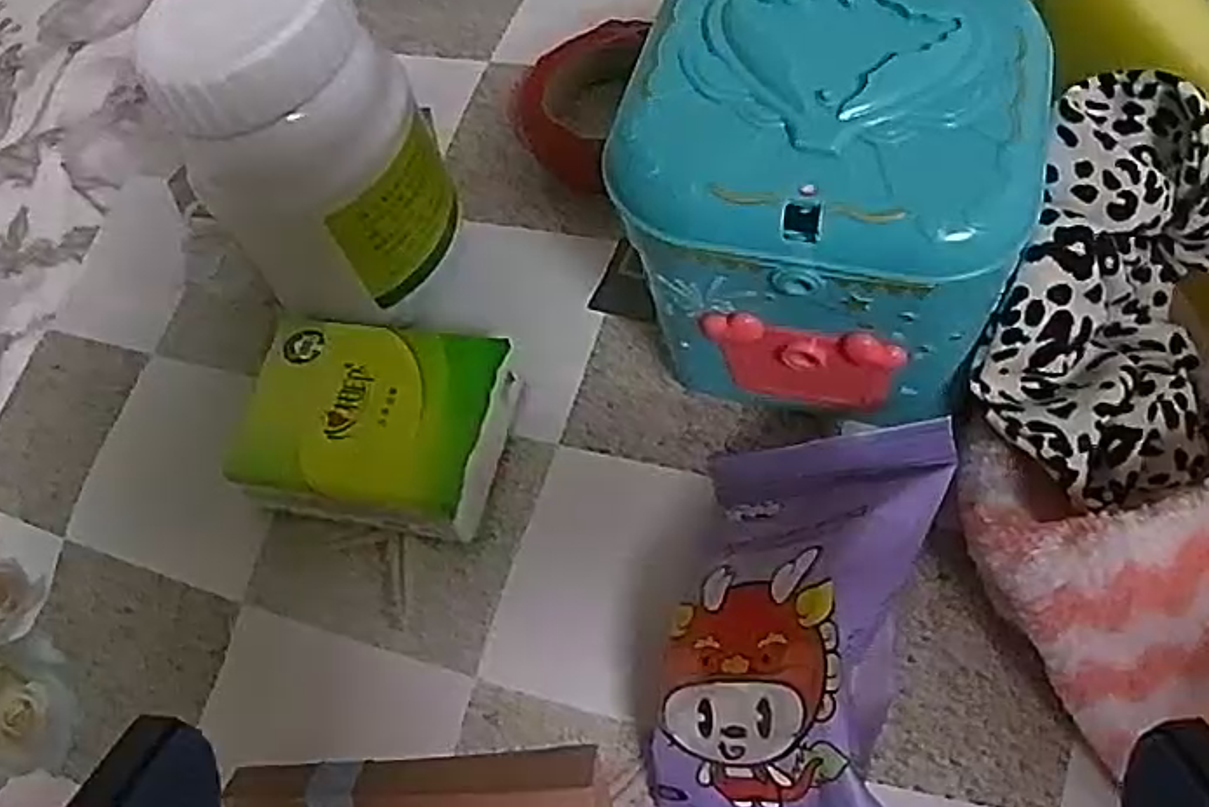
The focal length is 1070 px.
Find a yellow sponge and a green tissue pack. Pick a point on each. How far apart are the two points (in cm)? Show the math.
Yellow sponge: pixel (1127, 6), depth ~ 21.2 cm
Green tissue pack: pixel (364, 422), depth ~ 24.3 cm
Offset in the image plane ~ 19.8 cm
Depth offset = 24.3 - 21.2 = 3.1 cm
Total distance = sqrt(offset in the image plane**2 + depth offset**2) = sqrt(19.8**2 + 3.1**2) = 20.0 cm
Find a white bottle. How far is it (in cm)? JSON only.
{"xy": [316, 162], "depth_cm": 22.4}
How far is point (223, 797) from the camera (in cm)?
23.0
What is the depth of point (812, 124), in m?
0.18
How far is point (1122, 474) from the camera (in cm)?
20.1
